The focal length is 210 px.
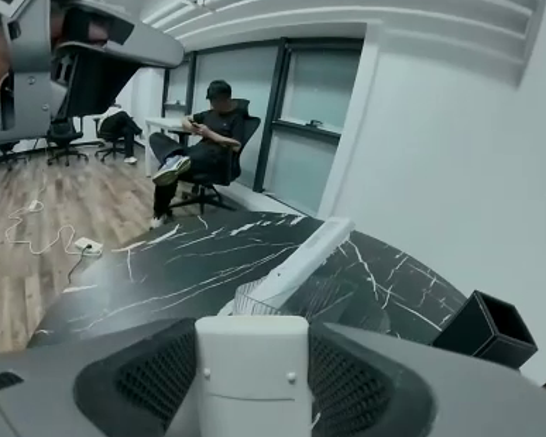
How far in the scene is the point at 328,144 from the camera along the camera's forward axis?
188.4cm

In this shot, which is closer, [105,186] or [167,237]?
[167,237]

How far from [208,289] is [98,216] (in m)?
1.927

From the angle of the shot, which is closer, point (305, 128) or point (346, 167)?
point (346, 167)

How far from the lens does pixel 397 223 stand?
1.418 metres

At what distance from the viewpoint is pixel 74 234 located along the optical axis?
4.147 ft

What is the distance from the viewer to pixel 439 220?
122.7 cm

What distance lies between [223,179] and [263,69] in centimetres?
133.1

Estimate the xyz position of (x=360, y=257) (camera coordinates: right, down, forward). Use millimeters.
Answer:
(206, 90, 481)

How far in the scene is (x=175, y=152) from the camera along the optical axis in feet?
4.829

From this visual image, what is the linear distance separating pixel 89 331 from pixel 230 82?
2.860 meters

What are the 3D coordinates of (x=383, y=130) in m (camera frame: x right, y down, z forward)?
(0.753, -0.594, 1.318)

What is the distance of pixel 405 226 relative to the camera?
4.545 ft

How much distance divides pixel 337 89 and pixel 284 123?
61.4 cm

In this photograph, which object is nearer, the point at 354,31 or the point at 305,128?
the point at 354,31

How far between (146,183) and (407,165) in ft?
8.899

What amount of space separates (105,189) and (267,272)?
2.559 meters

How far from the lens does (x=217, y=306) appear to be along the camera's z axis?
11.06 inches

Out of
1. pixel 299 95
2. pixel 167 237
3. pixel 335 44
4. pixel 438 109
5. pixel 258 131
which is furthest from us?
pixel 258 131

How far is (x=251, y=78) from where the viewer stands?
2.145 m

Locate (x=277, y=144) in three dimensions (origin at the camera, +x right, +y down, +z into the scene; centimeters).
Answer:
(5.3, -80.6, 224.9)

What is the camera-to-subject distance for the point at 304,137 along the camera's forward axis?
6.641 ft

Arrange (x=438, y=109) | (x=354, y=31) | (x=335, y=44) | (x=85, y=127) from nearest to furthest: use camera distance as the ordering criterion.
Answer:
1. (x=438, y=109)
2. (x=354, y=31)
3. (x=335, y=44)
4. (x=85, y=127)
